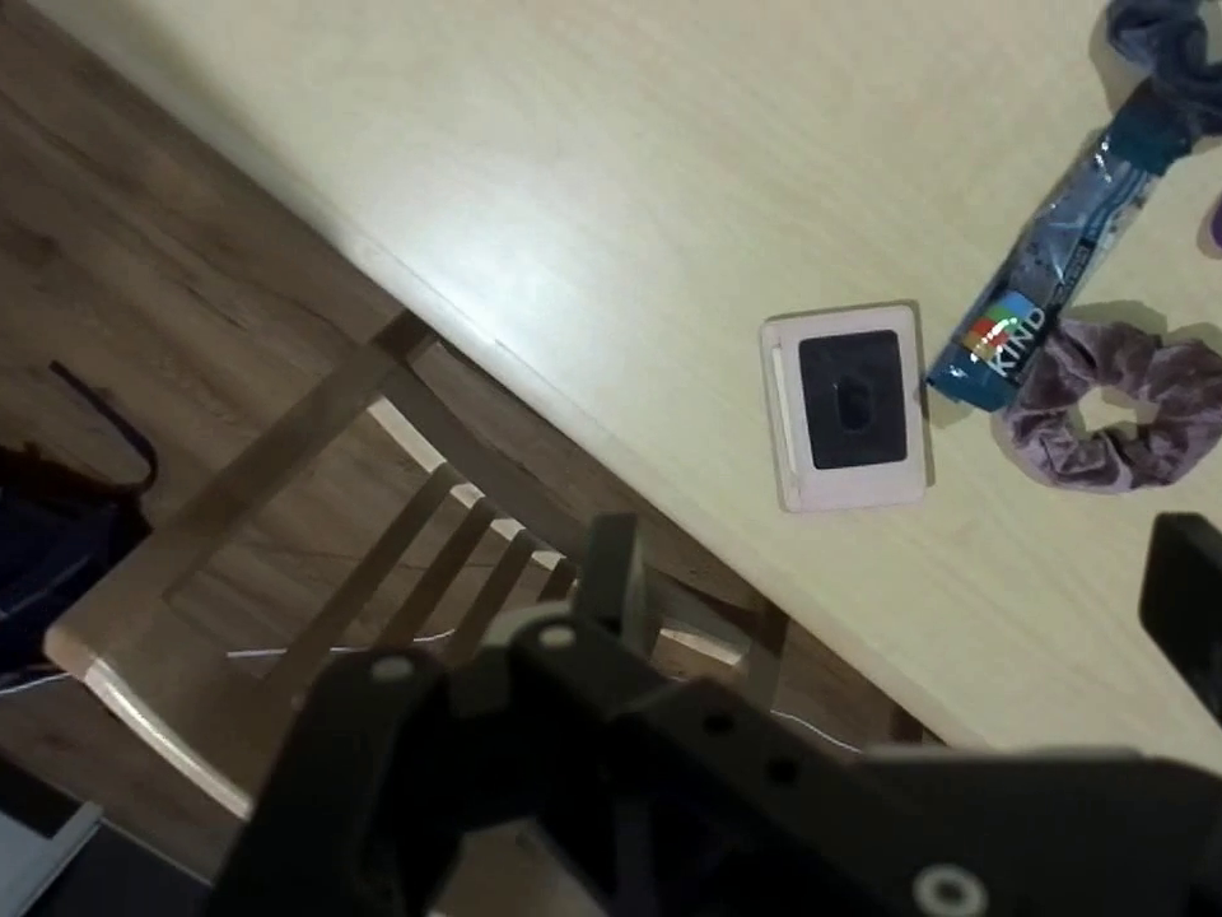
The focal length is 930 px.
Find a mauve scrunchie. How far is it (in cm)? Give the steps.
Position in the image: (1111, 354)
Opposite edges: (1020, 387), (1220, 436)
Apparent span = sqrt((1220 - 1020)^2 + (436 - 387)^2) = 206 px
True span: about 10.4 cm
Depth = focal length * true span / apparent span = 930 * 10.4 / 206 = 47.0 cm
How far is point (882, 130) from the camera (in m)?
0.45
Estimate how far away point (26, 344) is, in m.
1.48
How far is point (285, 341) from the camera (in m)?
1.44
